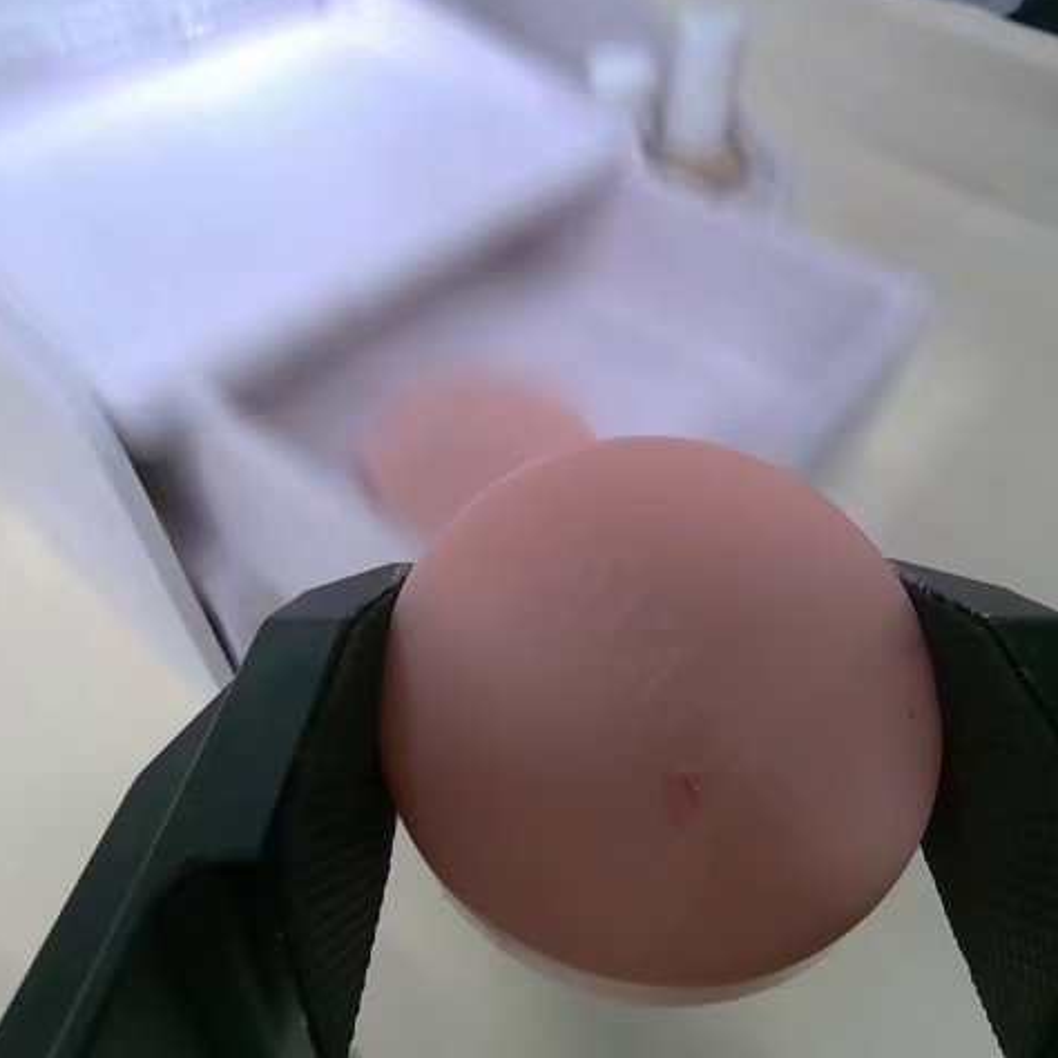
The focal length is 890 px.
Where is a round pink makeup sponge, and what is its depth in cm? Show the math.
Location: (661, 733)
Edges: (388, 679), (939, 748)
Apparent size = sqrt((939 - 388)**2 + (748 - 679)**2) = 555 px
Physical size ~ 5.1 cm
Depth = focal length * physical size / apparent size = 890 * 5.1 / 555 = 8.2 cm
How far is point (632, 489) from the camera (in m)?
0.085
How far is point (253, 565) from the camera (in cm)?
18.2
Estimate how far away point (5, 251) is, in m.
0.196
